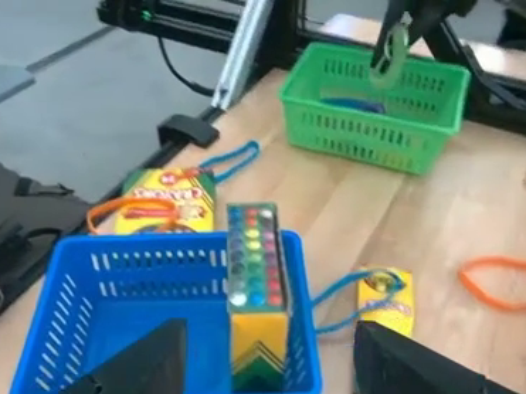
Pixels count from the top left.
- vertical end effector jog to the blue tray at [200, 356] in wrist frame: Down: 10.8 cm
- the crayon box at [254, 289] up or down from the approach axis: Down
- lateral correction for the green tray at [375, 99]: Right
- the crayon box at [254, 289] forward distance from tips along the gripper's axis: 9.4 cm
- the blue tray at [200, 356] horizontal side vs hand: Left
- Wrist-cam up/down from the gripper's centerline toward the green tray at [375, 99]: Up
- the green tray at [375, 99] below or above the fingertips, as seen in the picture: Above
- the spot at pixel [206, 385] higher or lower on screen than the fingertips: Lower
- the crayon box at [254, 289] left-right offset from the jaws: Left: 0.2 cm
